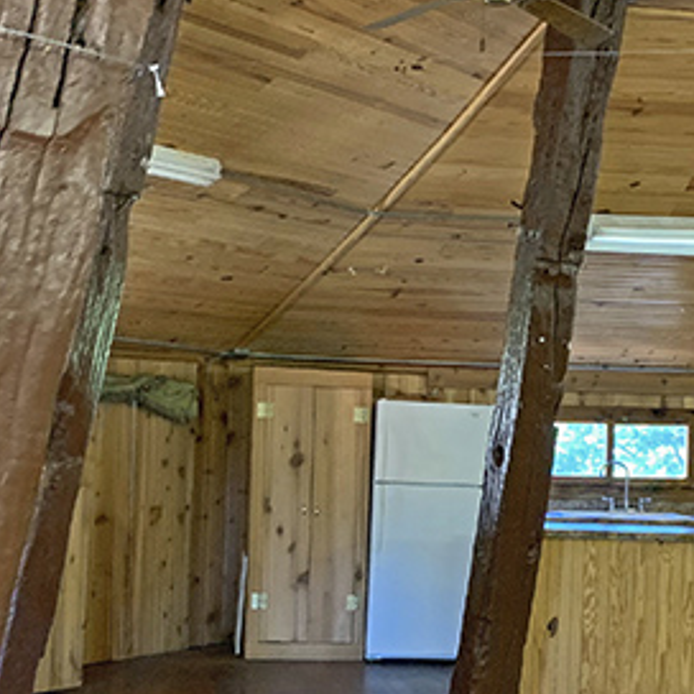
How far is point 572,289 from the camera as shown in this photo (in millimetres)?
5567

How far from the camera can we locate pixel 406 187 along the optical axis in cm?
678

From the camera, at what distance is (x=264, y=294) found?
7.57 metres

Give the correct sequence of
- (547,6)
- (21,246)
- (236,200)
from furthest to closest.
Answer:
1. (236,200)
2. (547,6)
3. (21,246)

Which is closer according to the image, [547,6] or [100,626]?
[547,6]

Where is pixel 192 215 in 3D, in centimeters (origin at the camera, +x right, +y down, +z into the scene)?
(-73, -62, 657)

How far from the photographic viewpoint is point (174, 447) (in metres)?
7.97

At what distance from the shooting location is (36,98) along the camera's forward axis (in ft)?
5.24

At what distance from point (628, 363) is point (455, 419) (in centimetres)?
145

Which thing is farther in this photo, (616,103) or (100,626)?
(100,626)

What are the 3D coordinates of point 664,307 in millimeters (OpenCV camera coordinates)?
(1873, -237, 7699)

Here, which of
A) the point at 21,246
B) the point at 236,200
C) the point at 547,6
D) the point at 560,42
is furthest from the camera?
the point at 236,200

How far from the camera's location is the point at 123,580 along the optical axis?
7.62m

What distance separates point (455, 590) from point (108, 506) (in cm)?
199

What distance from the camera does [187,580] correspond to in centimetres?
806

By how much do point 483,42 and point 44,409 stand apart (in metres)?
4.44

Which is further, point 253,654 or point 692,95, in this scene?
point 253,654

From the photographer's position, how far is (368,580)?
756cm

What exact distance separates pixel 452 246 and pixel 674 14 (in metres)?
2.03

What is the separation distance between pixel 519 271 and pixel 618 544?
1.61 meters

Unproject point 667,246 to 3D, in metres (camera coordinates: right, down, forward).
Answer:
(1.58, -0.50, 6.47)

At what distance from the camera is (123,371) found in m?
7.75

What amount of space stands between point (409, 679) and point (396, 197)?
2.56m
